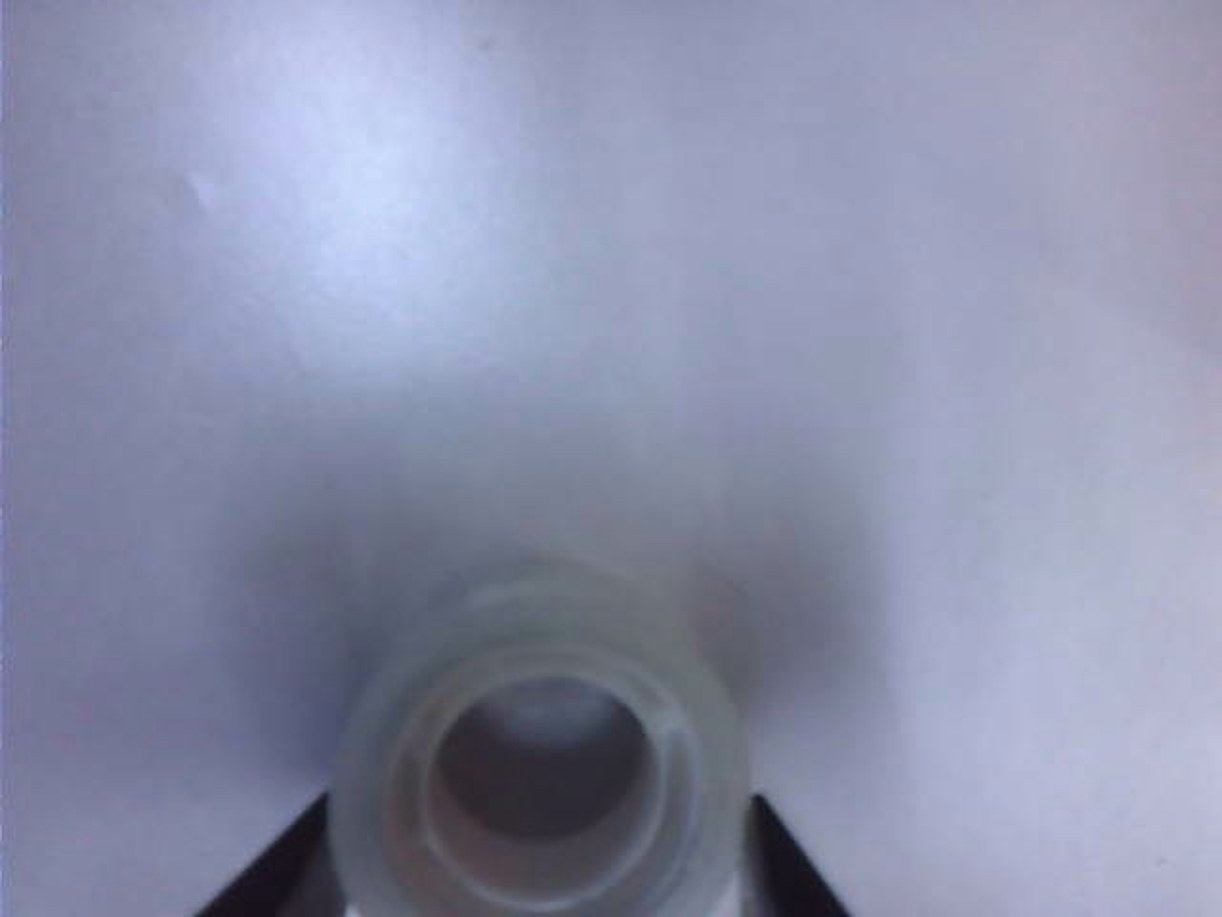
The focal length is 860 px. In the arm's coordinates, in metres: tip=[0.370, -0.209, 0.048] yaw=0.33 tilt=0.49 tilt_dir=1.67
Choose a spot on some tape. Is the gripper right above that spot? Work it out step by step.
Tape: at (541, 765)
Where the gripper would land: (539, 763)
Error right in the picture ≈ 0.001 m
Error up in the picture ≈ 0.000 m
Picture right, in the arm's axes = (cos(yaw), sin(yaw)) = (cos(0.33), sin(0.33)) = (0.946, 0.324)
Picture up, in the arm's axes = (-sin(yaw), cos(yaw)) = (-0.324, 0.946)
Move = error right × picture right + error up × picture up = 0.001 × (0.946, 0.324) + 0.000 × (-0.324, 0.946) = (0.001, 0.000) m
New position = tip + move = (0.370, -0.209) + (0.001, 0.000) = (0.371, -0.209) m
Length of the move = √(0.001² + 0.000²) = 0.001 m
Lined up (within 0.02 m)? 0.001 < 0.02, so yes
